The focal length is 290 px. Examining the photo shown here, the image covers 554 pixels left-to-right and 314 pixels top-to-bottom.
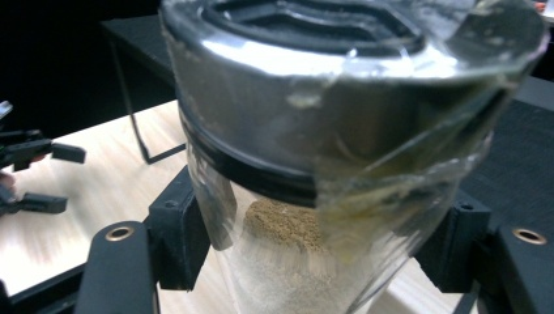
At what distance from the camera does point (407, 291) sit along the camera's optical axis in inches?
11.10

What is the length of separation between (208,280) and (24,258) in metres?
0.231

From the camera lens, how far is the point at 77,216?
0.362 metres

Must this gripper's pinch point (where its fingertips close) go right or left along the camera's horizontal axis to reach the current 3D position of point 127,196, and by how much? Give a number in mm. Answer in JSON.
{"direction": "left", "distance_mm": 213}

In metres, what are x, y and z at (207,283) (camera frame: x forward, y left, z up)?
(0.290, 0.071, -0.130)

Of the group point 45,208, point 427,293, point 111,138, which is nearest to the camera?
point 427,293

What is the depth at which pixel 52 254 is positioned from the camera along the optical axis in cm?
33.7

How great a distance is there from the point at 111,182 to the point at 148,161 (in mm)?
60

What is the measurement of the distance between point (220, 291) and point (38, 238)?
25.2cm

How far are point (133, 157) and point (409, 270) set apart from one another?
1.373ft

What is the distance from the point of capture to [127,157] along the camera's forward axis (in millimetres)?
454

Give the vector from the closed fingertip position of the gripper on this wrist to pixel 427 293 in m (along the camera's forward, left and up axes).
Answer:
(0.170, -0.143, -0.131)

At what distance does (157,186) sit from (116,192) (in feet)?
0.177

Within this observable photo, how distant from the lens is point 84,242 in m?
0.350

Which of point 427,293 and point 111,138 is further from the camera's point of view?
point 111,138

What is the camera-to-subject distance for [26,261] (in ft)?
1.085

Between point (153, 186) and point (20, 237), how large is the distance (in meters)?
0.165

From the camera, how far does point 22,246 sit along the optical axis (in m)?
0.345

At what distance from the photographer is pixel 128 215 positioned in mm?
361

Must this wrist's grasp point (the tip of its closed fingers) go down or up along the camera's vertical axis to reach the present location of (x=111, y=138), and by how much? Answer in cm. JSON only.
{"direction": "up", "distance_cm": 3.9}

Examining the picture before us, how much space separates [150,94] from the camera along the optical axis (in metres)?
0.630

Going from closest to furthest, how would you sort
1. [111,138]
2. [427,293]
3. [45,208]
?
1. [427,293]
2. [45,208]
3. [111,138]

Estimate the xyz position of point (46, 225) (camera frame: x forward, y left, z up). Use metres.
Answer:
(0.368, 0.301, -0.090)

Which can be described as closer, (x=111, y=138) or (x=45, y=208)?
(x=45, y=208)

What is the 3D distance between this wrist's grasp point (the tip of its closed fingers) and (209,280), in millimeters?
231

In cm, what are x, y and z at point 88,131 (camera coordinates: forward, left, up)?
(50.9, 34.0, 4.6)
